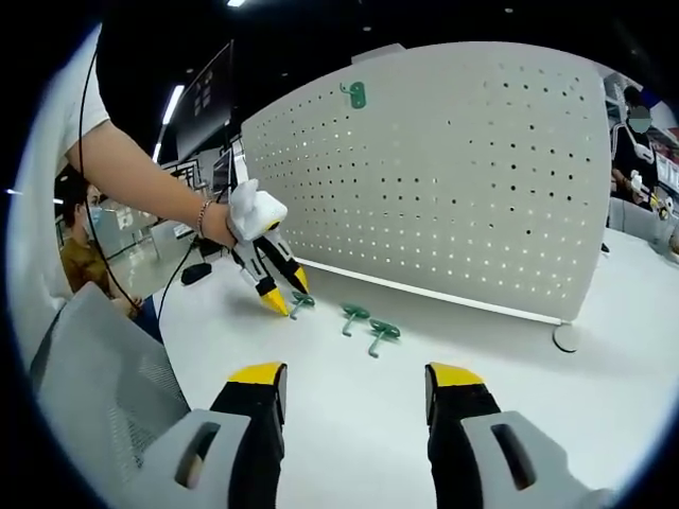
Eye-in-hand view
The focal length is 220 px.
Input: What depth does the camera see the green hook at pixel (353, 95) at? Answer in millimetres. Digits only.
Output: 271
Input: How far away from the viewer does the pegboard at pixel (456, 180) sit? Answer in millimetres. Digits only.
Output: 247
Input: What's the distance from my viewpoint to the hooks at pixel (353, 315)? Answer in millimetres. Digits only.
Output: 312
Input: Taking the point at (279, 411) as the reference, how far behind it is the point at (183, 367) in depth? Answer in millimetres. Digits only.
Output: 153
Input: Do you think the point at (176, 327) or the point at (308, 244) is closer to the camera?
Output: point at (176, 327)
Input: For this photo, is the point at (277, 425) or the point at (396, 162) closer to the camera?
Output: point at (277, 425)
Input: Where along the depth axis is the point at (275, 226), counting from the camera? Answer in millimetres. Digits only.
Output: 316
